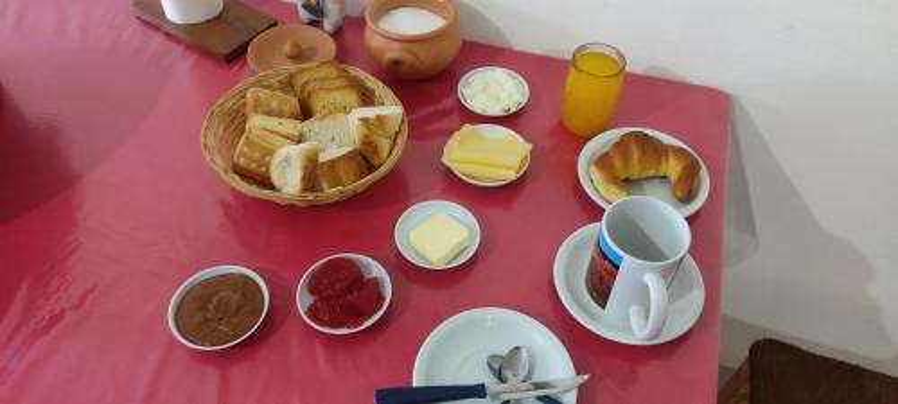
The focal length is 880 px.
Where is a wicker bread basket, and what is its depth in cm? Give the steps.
Pixel: (236, 122)
Edges: (202, 135), (406, 139)
Span in pixels = √((406 − 202)² + (139 − 135)²) = 204 px
Physical span ≈ 21.8 cm
Distance from the camera = focal length × physical span ÷ span in pixels = 880 × 21.8 ÷ 204 = 94.0 cm
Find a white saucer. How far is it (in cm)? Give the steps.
Pixel: (595, 315)
Edges: (555, 272), (699, 315)
Span in pixels = √((699 − 555)² + (315 − 272)²) = 150 px
Physical span ≈ 14.4 cm
Distance from the camera = focal length × physical span ÷ span in pixels = 880 × 14.4 ÷ 150 = 84.5 cm
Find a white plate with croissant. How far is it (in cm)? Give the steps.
Pixel: (643, 169)
Edges: (579, 157), (710, 180)
Span in pixels = √((710 − 579)² + (180 − 157)²) = 133 px
Physical span ≈ 14.1 cm
Distance from the camera = focal length × physical span ÷ span in pixels = 880 × 14.1 ÷ 133 = 93.3 cm
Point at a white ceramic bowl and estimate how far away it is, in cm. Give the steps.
Pixel: (209, 275)
Edges: (169, 324), (263, 281)
Span in pixels = √((263 − 169)² + (324 − 281)²) = 103 px
Physical span ≈ 9.9 cm
Distance from the camera = focal length × physical span ÷ span in pixels = 880 × 9.9 ÷ 103 = 84.6 cm
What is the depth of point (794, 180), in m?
1.101
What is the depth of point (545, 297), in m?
0.844
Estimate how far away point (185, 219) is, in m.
0.903
